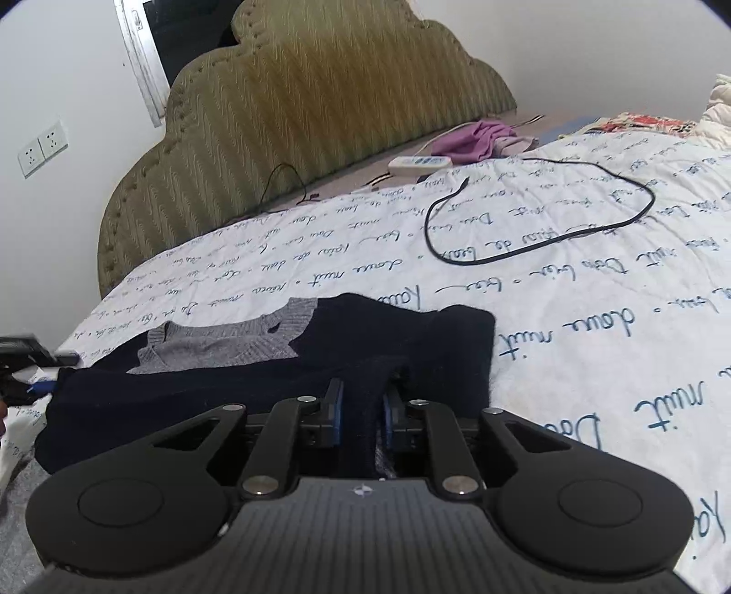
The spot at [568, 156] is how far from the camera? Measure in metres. 0.445 metres
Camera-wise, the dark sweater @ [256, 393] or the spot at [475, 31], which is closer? The dark sweater @ [256, 393]
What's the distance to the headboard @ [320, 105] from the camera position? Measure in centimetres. 100.0 centimetres
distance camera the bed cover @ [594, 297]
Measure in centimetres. 19.1 centimetres
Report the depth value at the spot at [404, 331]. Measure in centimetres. 22.3 centimetres
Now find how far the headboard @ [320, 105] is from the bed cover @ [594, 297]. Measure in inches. 43.0 inches
